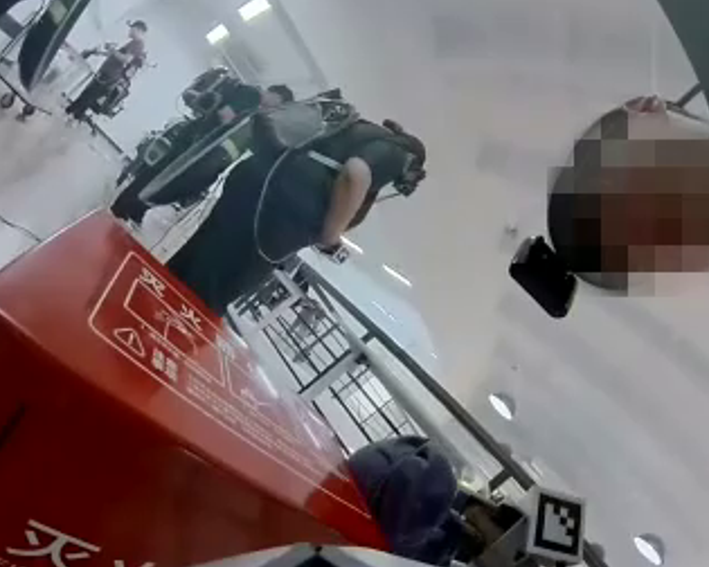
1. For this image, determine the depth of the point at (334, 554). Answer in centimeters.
7.9 cm.
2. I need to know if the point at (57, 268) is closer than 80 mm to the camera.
No.
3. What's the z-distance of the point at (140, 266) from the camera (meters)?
0.222 m.
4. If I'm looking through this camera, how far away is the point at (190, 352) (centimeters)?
19.4 cm.
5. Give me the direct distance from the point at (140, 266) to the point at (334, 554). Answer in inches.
9.0 in.
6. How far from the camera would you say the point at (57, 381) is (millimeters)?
94 mm.
